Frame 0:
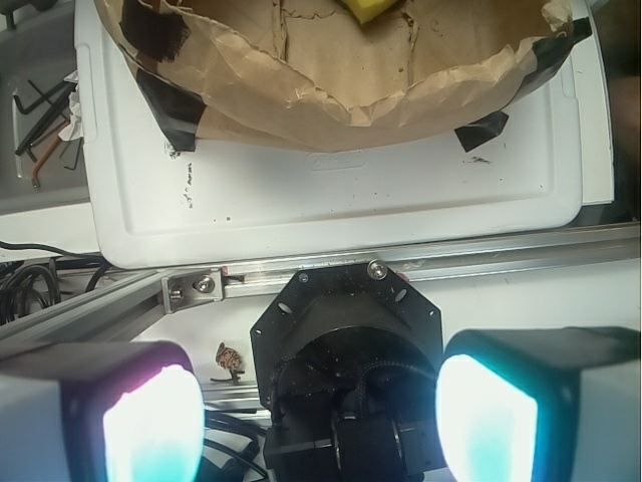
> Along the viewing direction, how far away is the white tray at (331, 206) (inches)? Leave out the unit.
11.3
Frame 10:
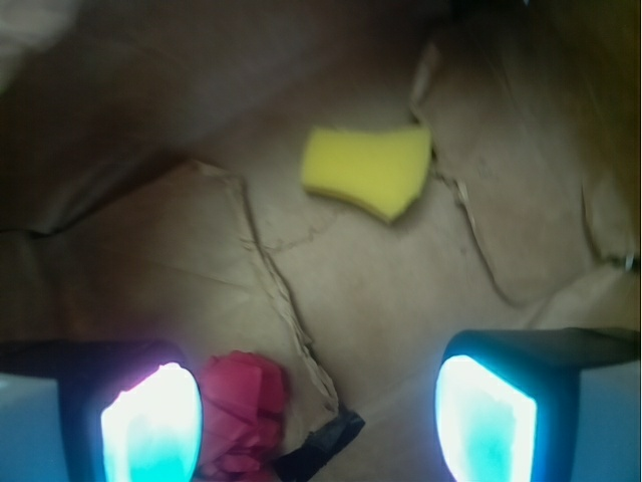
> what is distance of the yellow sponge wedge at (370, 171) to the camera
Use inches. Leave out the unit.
6.8
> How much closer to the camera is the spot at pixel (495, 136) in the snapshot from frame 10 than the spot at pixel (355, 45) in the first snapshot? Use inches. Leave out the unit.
2.2
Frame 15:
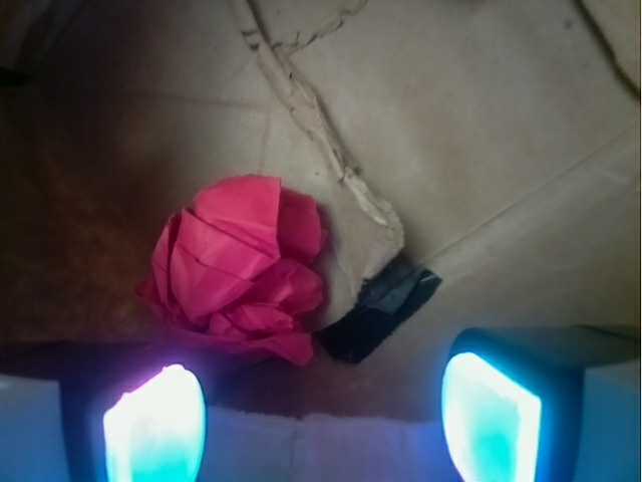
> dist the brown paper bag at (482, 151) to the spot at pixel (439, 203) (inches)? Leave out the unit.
1.0
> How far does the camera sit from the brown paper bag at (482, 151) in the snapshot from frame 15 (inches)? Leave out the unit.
5.0
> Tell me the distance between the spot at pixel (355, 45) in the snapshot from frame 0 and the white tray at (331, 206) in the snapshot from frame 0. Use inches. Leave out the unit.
5.1
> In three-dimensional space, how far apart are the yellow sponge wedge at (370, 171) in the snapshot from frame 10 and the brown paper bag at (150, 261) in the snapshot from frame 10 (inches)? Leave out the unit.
5.2
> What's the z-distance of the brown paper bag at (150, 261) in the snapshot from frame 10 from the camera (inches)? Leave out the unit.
7.4
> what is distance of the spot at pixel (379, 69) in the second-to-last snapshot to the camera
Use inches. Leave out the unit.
8.2
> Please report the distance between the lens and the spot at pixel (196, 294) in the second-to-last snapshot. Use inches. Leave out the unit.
7.3
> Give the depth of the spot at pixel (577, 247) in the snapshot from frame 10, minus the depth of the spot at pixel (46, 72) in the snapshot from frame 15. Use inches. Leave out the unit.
2.0
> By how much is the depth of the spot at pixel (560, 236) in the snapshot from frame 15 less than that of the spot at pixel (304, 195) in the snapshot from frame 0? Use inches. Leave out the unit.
6.4
